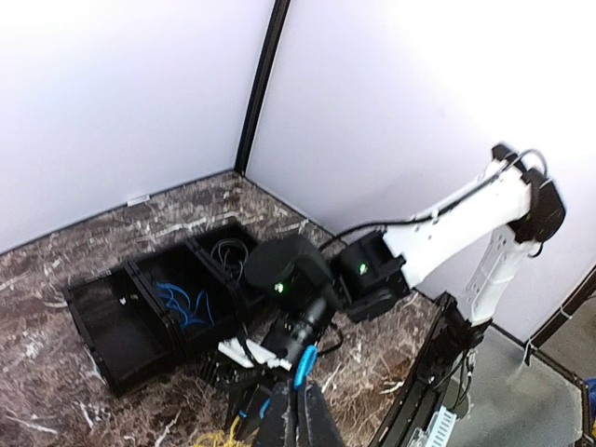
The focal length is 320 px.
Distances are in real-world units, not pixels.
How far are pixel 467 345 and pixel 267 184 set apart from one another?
73.3 cm

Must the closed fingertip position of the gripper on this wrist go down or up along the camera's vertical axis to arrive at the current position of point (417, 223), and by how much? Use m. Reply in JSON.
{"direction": "up", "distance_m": 0.055}

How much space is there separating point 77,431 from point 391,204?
79.1cm

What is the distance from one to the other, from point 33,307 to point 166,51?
0.575 m

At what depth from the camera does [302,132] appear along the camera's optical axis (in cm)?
86.6

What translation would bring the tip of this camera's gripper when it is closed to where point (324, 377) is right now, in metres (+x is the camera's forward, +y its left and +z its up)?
(0.396, -0.055, -0.199)

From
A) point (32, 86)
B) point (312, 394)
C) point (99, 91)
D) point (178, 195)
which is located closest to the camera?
point (312, 394)

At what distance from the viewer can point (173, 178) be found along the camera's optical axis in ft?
2.709

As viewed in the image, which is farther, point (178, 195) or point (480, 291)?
point (178, 195)

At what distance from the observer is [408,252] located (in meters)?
0.323

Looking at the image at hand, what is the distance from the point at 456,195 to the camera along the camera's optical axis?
1.089 ft

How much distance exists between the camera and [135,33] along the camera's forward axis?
507 mm

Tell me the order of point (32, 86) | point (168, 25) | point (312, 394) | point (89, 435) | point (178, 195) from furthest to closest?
point (178, 195)
point (168, 25)
point (32, 86)
point (89, 435)
point (312, 394)

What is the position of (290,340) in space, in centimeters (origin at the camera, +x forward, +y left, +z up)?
(31.9, 0.0, -12.0)

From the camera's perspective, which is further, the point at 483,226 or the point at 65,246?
the point at 65,246

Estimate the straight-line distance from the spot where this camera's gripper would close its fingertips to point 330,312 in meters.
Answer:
0.250

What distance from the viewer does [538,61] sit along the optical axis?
452mm

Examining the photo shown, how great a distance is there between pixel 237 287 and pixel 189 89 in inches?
19.80

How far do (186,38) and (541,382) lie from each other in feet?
3.861

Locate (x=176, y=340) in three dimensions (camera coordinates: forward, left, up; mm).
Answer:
(413, 161, -163)

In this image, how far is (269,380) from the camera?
294 millimetres

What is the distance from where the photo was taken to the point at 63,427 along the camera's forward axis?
293 millimetres

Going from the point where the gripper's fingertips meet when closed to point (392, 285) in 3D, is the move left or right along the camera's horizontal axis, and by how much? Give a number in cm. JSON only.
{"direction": "right", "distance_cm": 10.7}

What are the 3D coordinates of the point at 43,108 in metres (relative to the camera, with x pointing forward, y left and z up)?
(0.438, 0.453, 0.214)

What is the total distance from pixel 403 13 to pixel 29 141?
0.827 m

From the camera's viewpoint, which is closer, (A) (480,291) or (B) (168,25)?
(A) (480,291)

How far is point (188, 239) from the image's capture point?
1.806 ft
